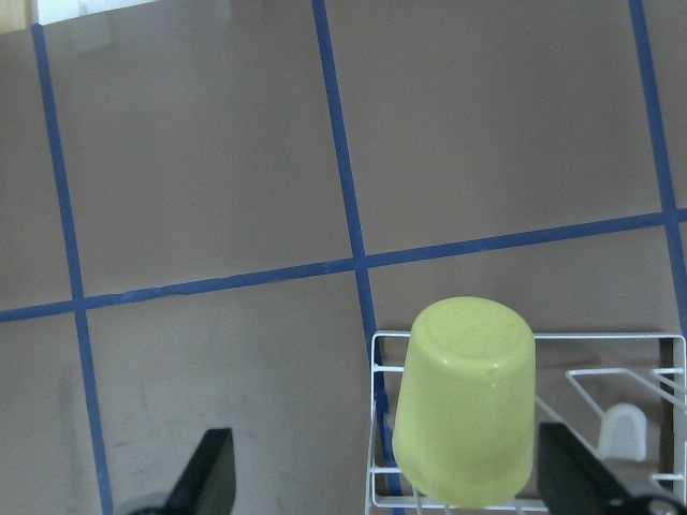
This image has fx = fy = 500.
<question>What distance separates pixel <162, 343> from the camera? No need to be exact.</question>
<answer>Somewhere near 41 cm.</answer>
<question>Give me the range from the camera to pixel <210, 324>. No need to be exact.</question>
<answer>Looks like 41 cm.</answer>
<question>Tell me how far into the scene pixel <656, 227> sits, measured from the camera. No need to be exact.</question>
<answer>About 37 cm.</answer>
<question>How far away does pixel <535, 263> sit from the point where this was shot? No need to be exact.</question>
<answer>Pixel <535, 263> sits about 38 cm away.</answer>
<question>How far are pixel <27, 438> and pixel <162, 343> from each other? No need to be exact.</question>
<answer>roughly 15 cm</answer>
<question>Depth of pixel <366, 402> from the viewer? No need to be exact.</question>
<answer>Somewhere near 39 cm.</answer>
<question>Between pixel <366, 402> and pixel <535, 263>, how far is it? No need to be exact.</question>
<answer>I'd say 17 cm.</answer>
<question>Camera distance of pixel <27, 438>? No need to be exact.</question>
<answer>That's 42 cm.</answer>
